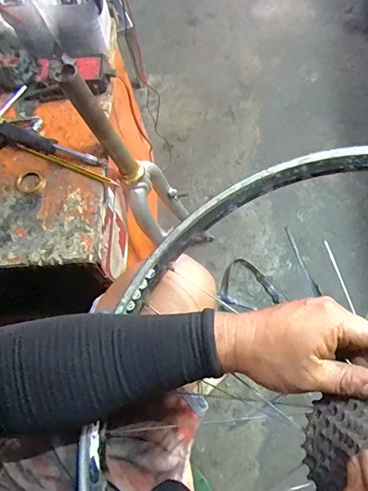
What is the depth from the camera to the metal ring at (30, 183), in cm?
56.6
